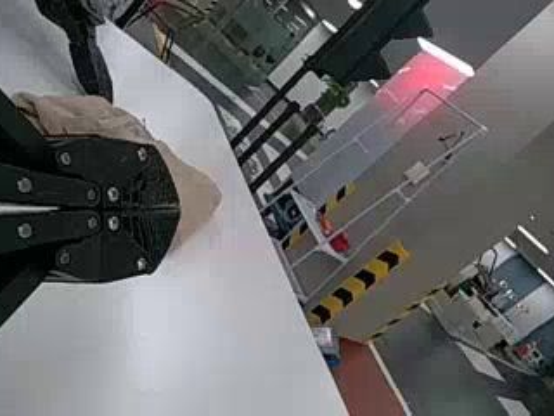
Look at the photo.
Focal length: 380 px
how far away is the spot at [405, 321] from the camera in this shot
Answer in a sentence. Answer: The camera is separated from the spot at [405, 321] by 4.50m.
how far away is the spot at [376, 288] from the camera in this shot
Answer in a sentence. Answer: The camera is separated from the spot at [376, 288] by 2.43m.
how far away is the spot at [418, 85] from the camera in this shot
Answer in a sentence. Answer: The camera is separated from the spot at [418, 85] by 2.74m.
how far away is the spot at [502, 385] from the camera in this shot
Answer in a sentence. Answer: The camera is separated from the spot at [502, 385] by 6.53m.
